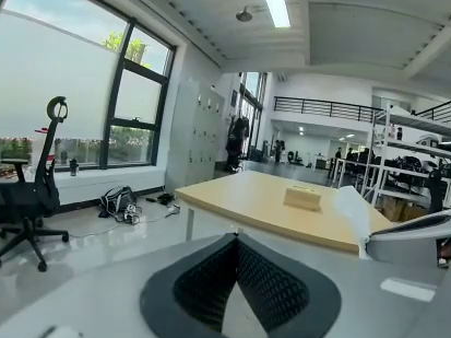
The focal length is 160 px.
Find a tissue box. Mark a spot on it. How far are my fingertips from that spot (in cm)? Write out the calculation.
Where the fingertips would meet: pixel (247, 230), depth: about 11.0 cm
Tissue box: pixel (301, 196), depth: about 70.0 cm
Ahead = object depth - fingertip depth = 70.0 - 11.0 = 59.0 cm
Right of the fingertips: about 28.8 cm
Down from the fingertips: about 13.3 cm
Straight-line distance = sqrt(ahead^2 + right^2 + down^2) = sqrt(59.0^2 + 28.8^2 + 13.3^2) = 67.0 cm
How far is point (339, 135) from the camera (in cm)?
437.9
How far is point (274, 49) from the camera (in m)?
2.717
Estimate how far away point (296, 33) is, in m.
2.110
